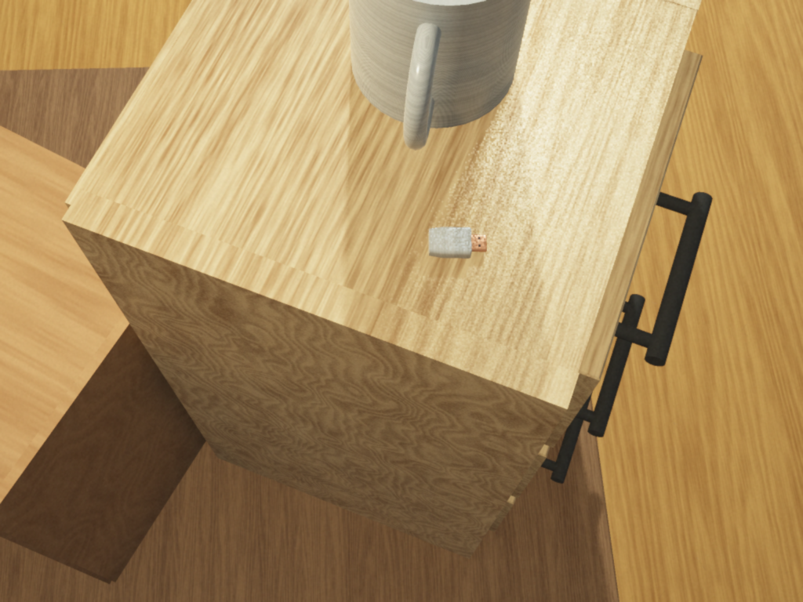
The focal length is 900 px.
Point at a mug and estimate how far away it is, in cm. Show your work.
Location: (463, 62)
Opposite edges: (354, 75), (514, 75)
Span in the image = 514 − 354 = 160 px
Actual span ≈ 7.5 cm
Depth = focal length × actual span / span in the image = 900 × 7.5 / 160 = 42.2 cm
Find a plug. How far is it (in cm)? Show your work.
Location: (455, 242)
Opposite edges: (429, 242), (486, 242)
Span in the image = 486 − 429 = 57 px
Actual span ≈ 2.5 cm
Depth = focal length × actual span / span in the image = 900 × 2.5 / 57 = 39.5 cm
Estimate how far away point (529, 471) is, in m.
0.563
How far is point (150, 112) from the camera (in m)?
0.427
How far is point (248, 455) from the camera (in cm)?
72.8
